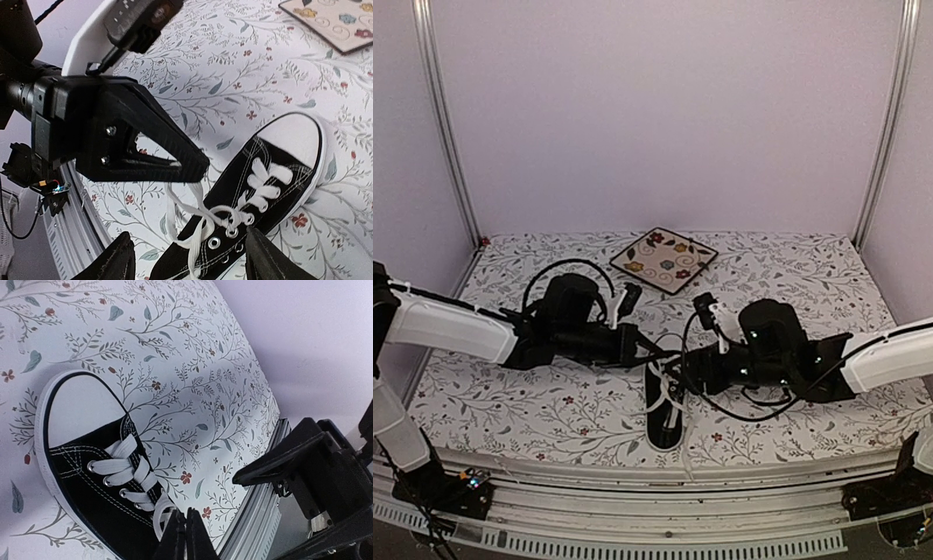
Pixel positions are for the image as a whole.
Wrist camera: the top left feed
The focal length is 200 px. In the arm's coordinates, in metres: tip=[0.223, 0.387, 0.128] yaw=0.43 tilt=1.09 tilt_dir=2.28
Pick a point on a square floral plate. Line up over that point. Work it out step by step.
Square floral plate: pixel (338, 23)
Spot straight below the gripper: (227, 243)
Offset right in the image ≈ 0.246 m
Offset up in the image ≈ 0.289 m
Image right, in the arm's axes = (cos(yaw), sin(yaw)) = (cos(0.43), sin(0.43)) = (0.909, 0.417)
Image up, in the arm's axes = (-sin(yaw), cos(yaw)) = (-0.417, 0.909)
Move = offset right · image right + offset up · image up = 0.246 · (0.909, 0.417) + 0.289 · (-0.417, 0.909) = (0.103, 0.365) m
New position = tip + move = (0.223, 0.387) + (0.103, 0.365) = (0.326, 0.752) m
Length of the move = √(0.103² + 0.365²) = 0.379 m
Lined up to begin with (within 0.02 m)? 0.379 ≥ 0.02, so no
